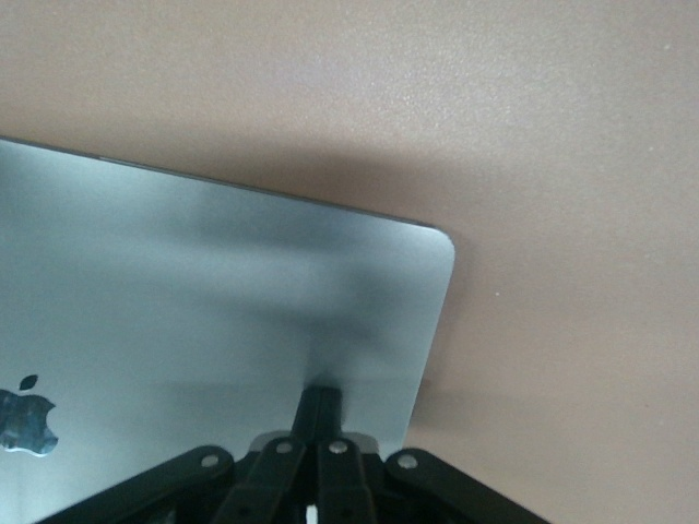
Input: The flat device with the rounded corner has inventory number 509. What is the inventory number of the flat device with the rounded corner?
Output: 509
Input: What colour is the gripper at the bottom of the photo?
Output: Black
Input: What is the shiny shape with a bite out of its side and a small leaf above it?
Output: It is the Apple logo.
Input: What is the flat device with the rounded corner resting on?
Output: A plain, smooth beige surface
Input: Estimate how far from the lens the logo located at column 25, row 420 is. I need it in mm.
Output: ~169 mm
